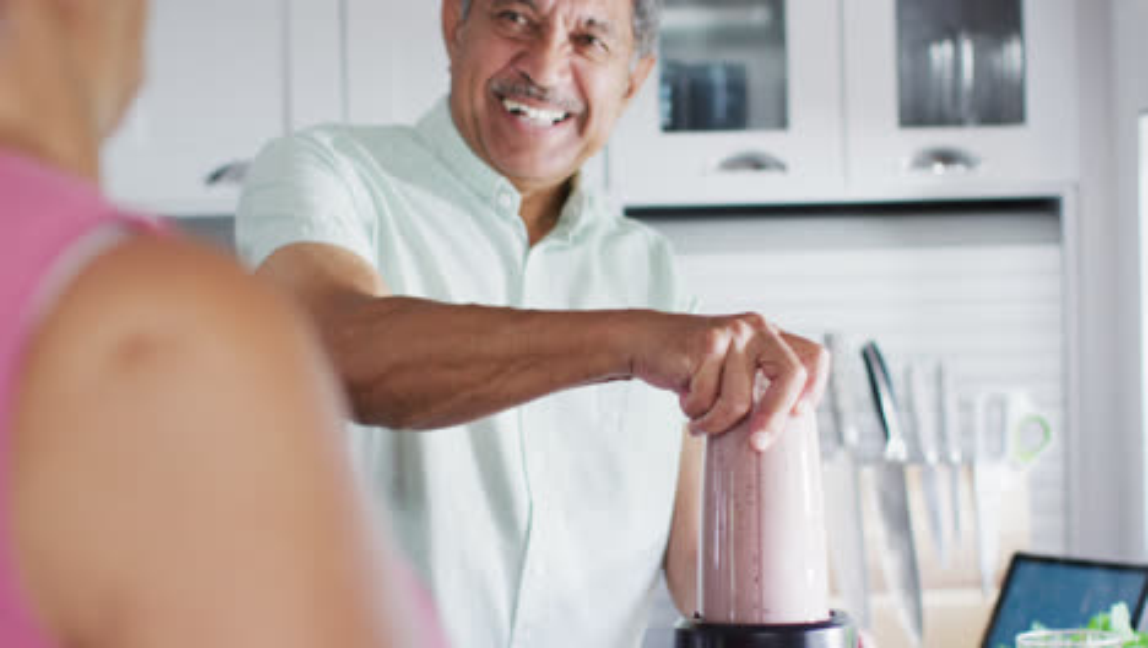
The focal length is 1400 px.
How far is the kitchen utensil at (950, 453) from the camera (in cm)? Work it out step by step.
Edges: (944, 361), (957, 546)
Real size ~ 30.1 cm
Apparent size = sqrt((957 - 944)**2 + (546 - 361)**2) = 185 px
Distance = focal length * real size / apparent size = 1400 * 30.1 / 185 = 227.8 cm
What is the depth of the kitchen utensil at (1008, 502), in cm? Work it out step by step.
Edges: (996, 391), (992, 592)
Real size ~ 33.2 cm
Apparent size = sqrt((996 - 992)**2 + (592 - 391)**2) = 201 px
Distance = focal length * real size / apparent size = 1400 * 33.2 / 201 = 231.2 cm
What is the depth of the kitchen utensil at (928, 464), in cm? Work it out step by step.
Edges: (923, 361), (939, 566)
Real size ~ 33.0 cm
Apparent size = sqrt((939 - 923)**2 + (566 - 361)**2) = 206 px
Distance = focal length * real size / apparent size = 1400 * 33.0 / 206 = 224.3 cm
